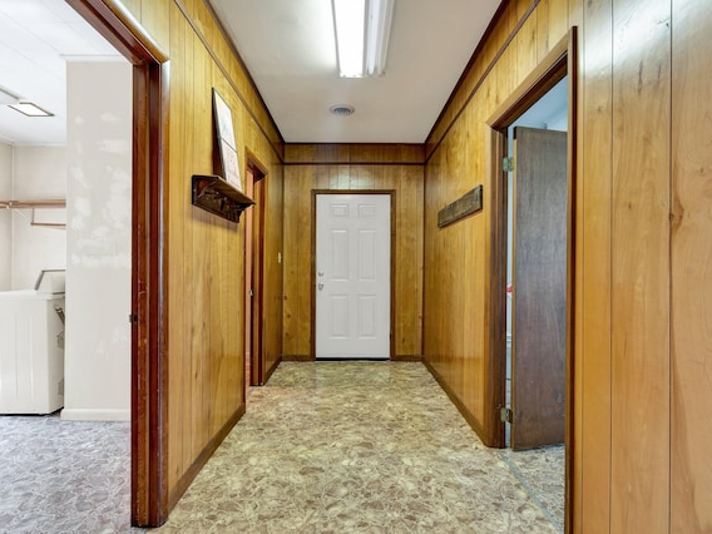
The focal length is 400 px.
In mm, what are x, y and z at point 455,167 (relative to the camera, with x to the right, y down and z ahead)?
(810, -814, 3298)

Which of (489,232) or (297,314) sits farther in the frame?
(297,314)

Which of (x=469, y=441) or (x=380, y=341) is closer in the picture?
(x=469, y=441)

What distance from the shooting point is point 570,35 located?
4.98ft

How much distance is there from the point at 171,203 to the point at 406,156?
11.3 ft

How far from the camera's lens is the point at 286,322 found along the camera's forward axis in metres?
4.68

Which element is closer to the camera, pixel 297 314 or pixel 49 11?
pixel 49 11

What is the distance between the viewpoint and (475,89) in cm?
274

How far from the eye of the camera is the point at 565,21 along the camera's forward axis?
1577 mm

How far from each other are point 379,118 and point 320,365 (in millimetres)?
2679

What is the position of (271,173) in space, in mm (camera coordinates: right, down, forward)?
(-849, -933, 3987)

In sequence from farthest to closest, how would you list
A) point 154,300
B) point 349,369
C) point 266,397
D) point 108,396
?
point 349,369
point 266,397
point 108,396
point 154,300

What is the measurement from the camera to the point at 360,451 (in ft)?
7.81

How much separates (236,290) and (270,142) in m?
1.74

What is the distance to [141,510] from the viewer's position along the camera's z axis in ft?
5.41

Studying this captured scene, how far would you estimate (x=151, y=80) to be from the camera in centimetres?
166

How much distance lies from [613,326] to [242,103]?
266 centimetres

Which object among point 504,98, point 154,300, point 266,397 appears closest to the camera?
point 154,300

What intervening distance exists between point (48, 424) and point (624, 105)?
3664 millimetres

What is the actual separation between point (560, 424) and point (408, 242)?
2.66 metres

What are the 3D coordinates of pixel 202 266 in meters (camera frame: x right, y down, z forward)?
(-0.83, 0.00, 2.13)

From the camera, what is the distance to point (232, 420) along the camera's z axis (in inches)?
105

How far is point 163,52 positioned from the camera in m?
1.67
